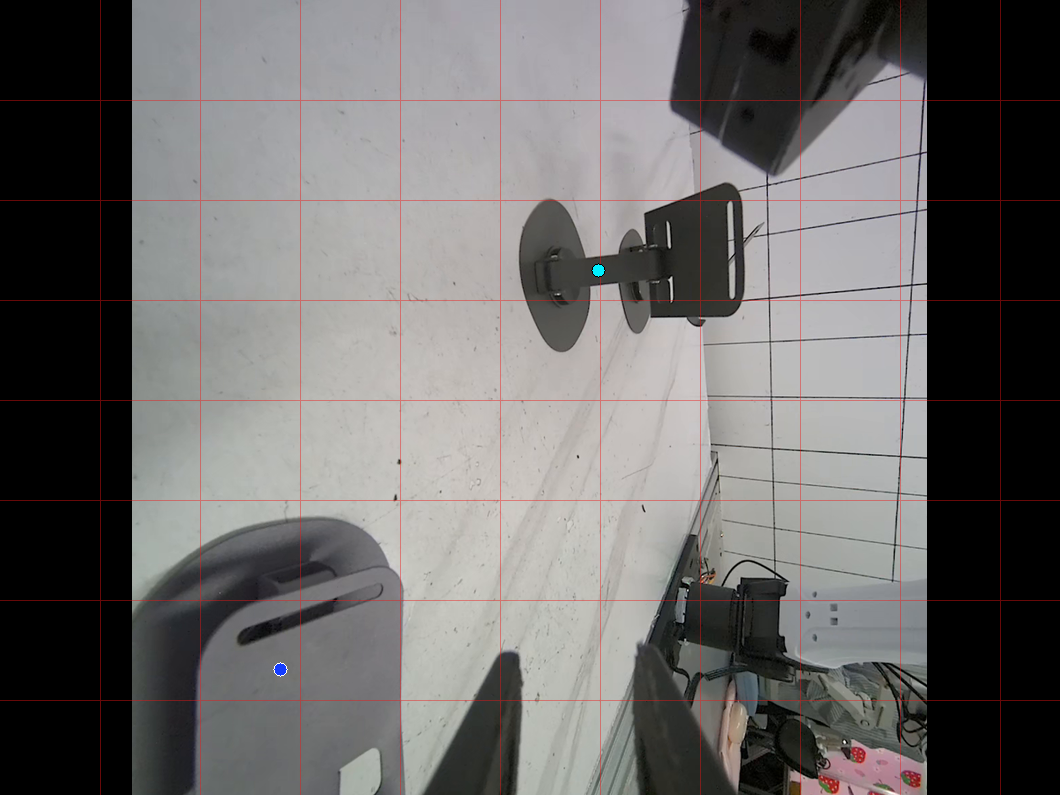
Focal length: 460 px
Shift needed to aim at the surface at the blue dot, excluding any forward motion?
76mm left, 27mm down
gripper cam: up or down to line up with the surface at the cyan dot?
up
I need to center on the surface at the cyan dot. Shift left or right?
right
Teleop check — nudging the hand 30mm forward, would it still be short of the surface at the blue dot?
no
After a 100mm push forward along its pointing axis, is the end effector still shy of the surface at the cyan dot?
yes
